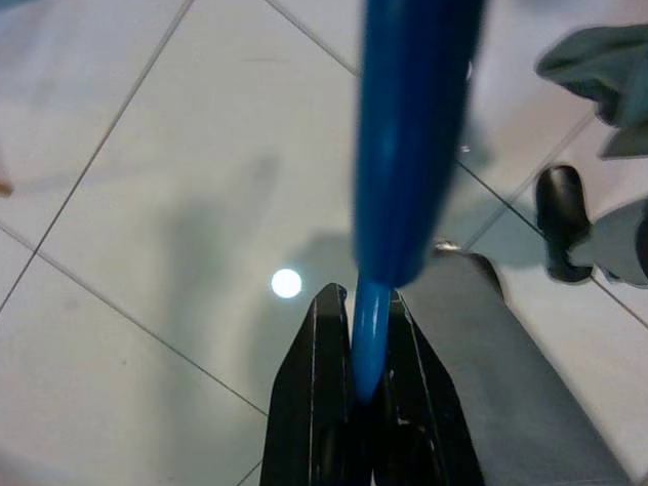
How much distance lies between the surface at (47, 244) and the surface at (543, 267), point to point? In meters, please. 0.847 m
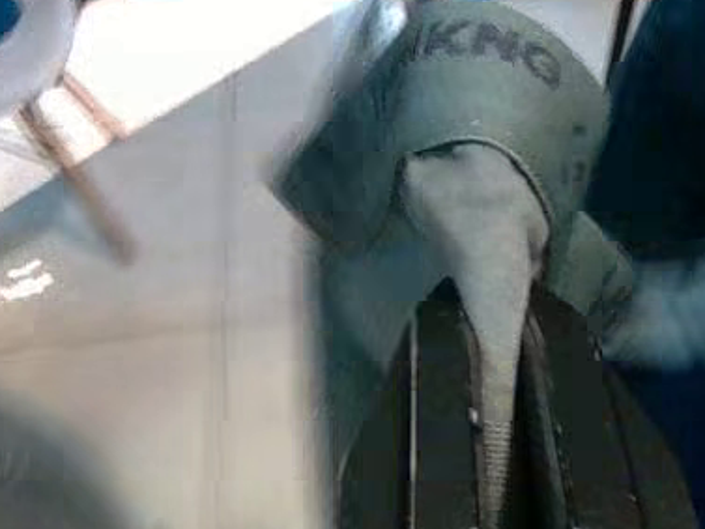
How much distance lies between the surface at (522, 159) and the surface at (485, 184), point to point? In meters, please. 0.010 m
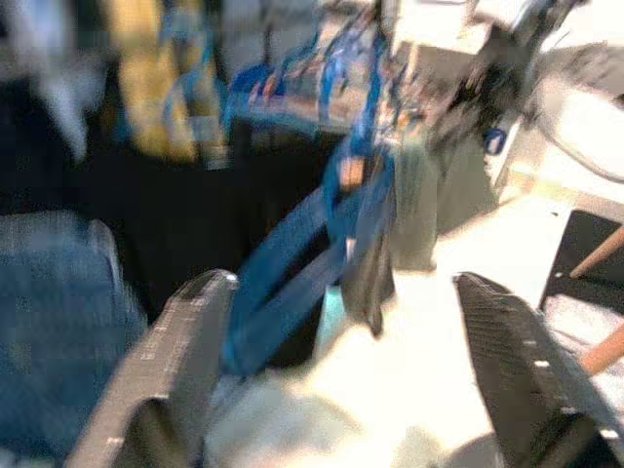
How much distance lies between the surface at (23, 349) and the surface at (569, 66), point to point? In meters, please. 0.563 m
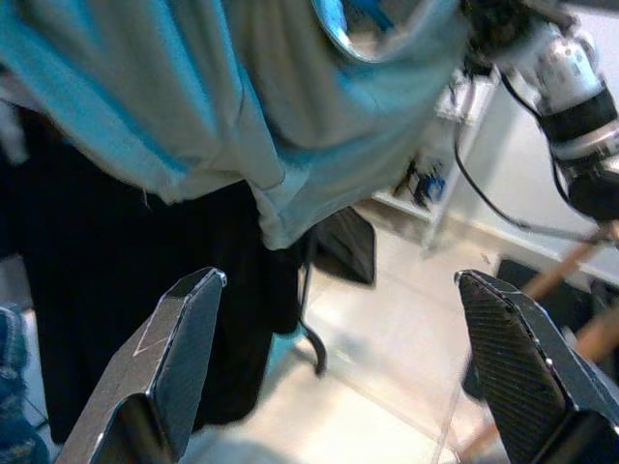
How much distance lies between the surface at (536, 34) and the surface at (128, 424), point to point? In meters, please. 0.366 m
